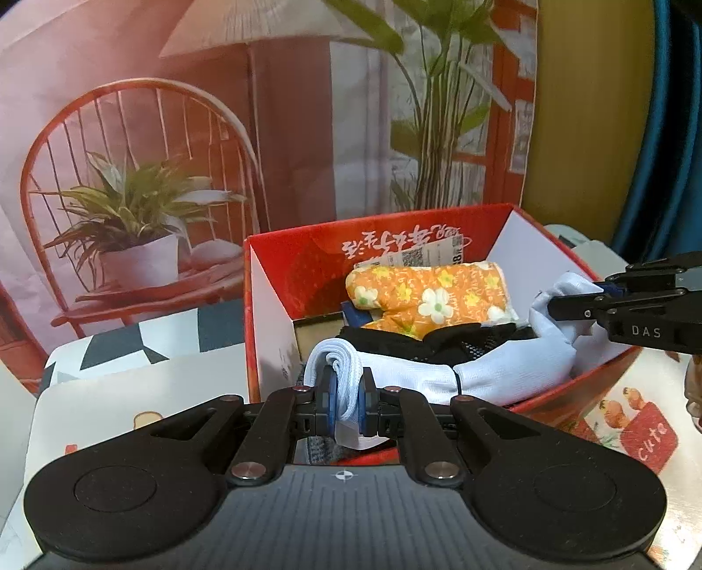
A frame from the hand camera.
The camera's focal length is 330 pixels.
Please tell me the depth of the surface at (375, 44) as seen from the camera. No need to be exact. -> Somewhere near 331mm.
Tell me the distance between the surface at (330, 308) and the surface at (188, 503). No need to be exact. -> I'd say 295mm.
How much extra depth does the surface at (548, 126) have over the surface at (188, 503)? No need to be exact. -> Approximately 407mm.
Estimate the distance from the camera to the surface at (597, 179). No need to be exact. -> Depth: 476mm.
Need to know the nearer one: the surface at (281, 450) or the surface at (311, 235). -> The surface at (281, 450) is closest.
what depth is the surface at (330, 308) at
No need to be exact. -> It's roughly 339mm from the lens.
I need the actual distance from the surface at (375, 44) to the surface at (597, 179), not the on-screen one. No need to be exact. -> My estimate is 494mm.
